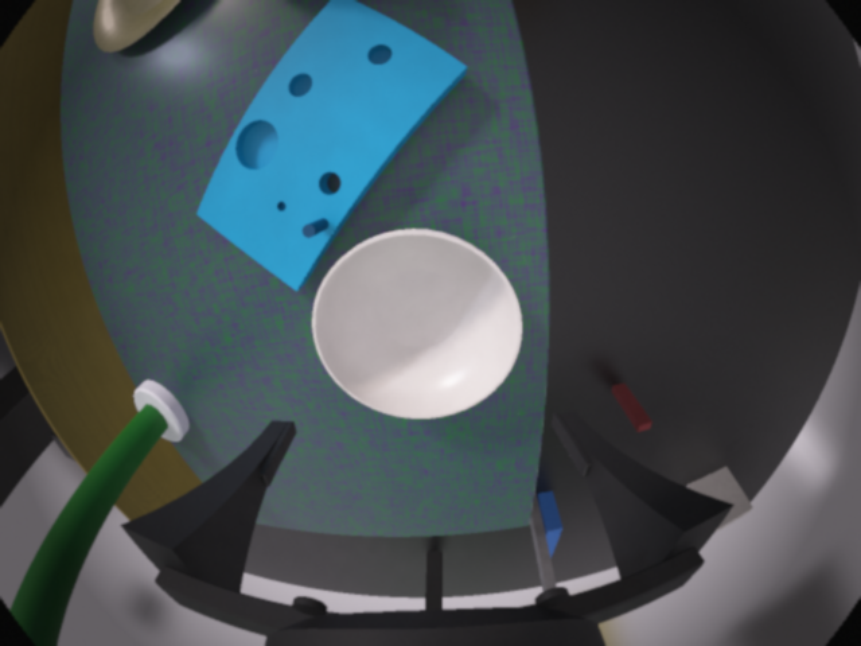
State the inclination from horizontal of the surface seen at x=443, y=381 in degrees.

49

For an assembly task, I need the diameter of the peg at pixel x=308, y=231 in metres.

0.008

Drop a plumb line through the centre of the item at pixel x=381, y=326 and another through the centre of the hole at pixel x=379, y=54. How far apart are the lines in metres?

0.181

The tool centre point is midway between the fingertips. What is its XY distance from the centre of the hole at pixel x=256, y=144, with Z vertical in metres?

0.164

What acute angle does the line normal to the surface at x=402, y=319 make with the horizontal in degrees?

90

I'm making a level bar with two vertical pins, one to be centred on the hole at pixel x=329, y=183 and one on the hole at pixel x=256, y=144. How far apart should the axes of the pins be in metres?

0.063

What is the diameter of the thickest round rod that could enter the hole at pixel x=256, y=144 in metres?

0.036

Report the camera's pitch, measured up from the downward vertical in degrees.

26

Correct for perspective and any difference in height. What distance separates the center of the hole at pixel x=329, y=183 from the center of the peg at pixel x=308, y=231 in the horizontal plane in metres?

0.027

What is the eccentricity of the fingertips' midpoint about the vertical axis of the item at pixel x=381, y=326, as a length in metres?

0.017

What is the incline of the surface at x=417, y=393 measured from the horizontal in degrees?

61

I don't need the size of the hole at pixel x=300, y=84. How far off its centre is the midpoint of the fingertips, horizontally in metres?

0.173

